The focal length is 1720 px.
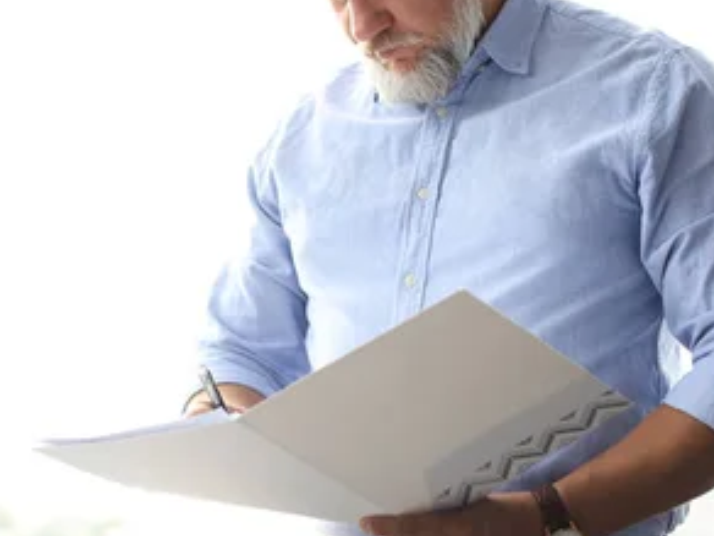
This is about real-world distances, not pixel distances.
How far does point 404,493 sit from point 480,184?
1.51 feet

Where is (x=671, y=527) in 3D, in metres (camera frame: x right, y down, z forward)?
(0.34, 0.28, 1.88)

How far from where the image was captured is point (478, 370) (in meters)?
1.38

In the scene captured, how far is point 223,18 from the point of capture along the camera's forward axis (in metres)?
2.84

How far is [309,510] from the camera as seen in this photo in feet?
5.25

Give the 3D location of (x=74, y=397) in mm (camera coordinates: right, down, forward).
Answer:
(-464, 213, 2798)

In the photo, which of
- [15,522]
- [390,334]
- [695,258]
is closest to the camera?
[390,334]

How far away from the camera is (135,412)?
281cm

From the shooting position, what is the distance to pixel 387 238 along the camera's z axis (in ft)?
6.38

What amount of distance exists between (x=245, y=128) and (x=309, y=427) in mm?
1488

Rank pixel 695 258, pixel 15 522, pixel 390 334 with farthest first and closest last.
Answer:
pixel 15 522
pixel 695 258
pixel 390 334

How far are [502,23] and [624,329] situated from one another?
0.37 metres

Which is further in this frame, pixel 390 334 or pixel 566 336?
pixel 566 336

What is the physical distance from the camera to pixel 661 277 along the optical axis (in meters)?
1.79

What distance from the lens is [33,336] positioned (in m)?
2.80

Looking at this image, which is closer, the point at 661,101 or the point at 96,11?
the point at 661,101

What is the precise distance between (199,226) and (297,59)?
314 millimetres

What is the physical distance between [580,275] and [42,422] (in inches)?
49.2

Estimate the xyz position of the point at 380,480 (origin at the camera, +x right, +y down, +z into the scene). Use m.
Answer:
(0.02, 0.18, 1.49)

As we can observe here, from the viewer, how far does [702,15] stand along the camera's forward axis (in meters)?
2.78

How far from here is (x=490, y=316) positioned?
4.34 feet

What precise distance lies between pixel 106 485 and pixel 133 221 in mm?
437
